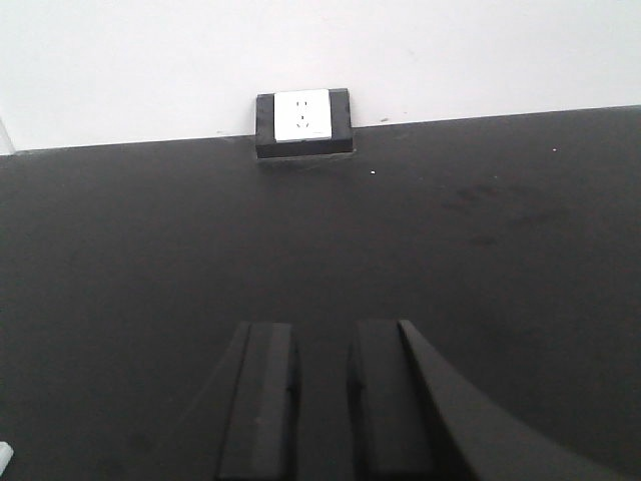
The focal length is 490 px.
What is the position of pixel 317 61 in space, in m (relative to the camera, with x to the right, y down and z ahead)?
(-0.005, -0.249, 0.757)

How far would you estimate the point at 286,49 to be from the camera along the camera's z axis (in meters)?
0.747

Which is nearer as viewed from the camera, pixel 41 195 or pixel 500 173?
pixel 500 173

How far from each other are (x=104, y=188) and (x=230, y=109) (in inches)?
9.07

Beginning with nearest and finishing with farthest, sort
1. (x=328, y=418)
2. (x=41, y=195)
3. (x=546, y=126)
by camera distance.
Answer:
(x=328, y=418) → (x=41, y=195) → (x=546, y=126)

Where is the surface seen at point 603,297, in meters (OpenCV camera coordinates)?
(0.267, 0.069, 0.472)

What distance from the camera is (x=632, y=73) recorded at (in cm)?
76.7

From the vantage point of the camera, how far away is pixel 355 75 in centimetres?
77.0

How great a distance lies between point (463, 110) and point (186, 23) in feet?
1.465

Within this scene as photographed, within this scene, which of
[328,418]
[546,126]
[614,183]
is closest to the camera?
[328,418]

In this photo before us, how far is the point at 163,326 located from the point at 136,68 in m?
0.456

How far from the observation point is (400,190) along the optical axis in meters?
0.652

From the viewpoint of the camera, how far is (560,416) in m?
0.379

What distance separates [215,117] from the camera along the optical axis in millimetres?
811

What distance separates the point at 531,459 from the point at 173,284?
0.508m

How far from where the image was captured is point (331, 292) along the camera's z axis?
50.7cm

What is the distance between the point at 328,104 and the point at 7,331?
0.505 metres

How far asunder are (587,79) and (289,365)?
0.835 meters

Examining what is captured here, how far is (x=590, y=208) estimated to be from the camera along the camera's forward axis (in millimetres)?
585

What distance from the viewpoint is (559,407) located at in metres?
0.385

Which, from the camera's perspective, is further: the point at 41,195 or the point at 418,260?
the point at 41,195

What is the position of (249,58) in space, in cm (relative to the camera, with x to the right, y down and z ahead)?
(-10.8, -25.2, 75.4)
